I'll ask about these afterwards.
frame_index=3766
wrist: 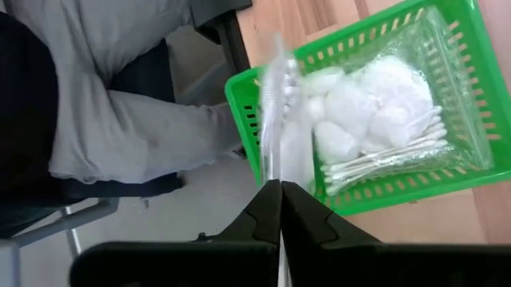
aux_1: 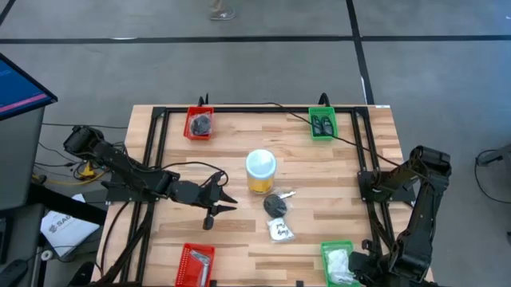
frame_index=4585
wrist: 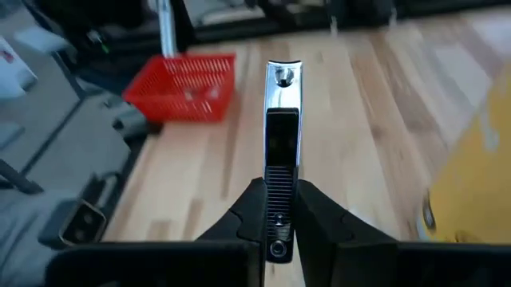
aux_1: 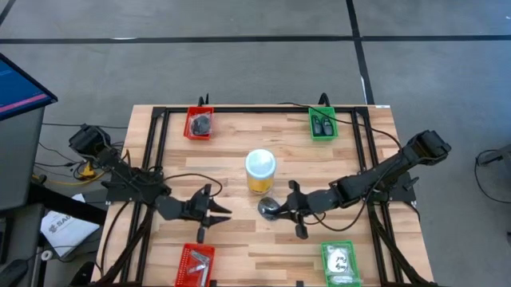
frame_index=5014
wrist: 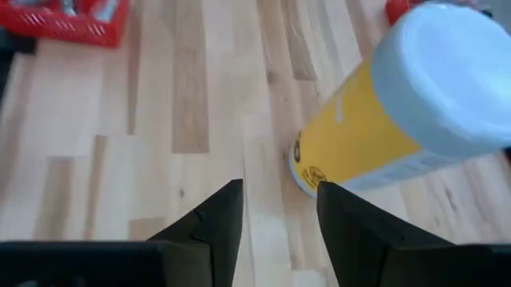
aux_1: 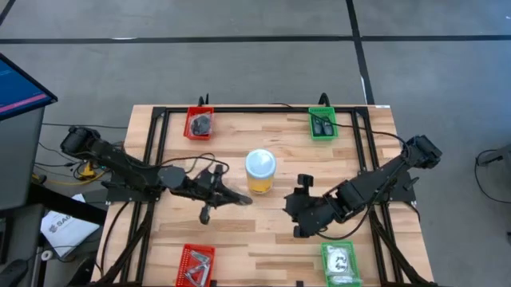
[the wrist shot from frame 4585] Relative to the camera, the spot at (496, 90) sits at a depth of 0.135 metres.
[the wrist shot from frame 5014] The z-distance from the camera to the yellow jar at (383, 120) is 0.174 metres.
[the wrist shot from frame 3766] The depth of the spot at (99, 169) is 0.546 metres.
